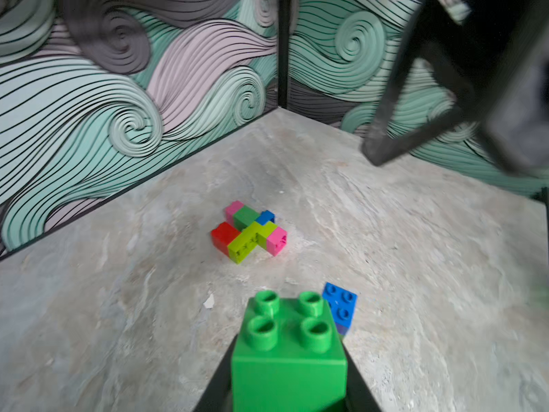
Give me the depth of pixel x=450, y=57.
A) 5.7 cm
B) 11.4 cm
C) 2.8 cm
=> B) 11.4 cm
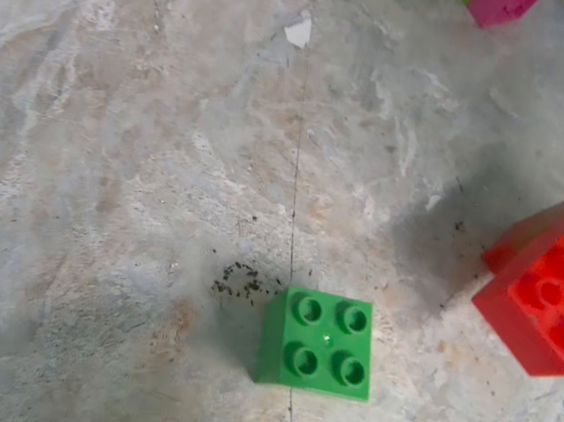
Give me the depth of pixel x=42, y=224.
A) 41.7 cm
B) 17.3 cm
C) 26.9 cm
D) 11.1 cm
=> B) 17.3 cm
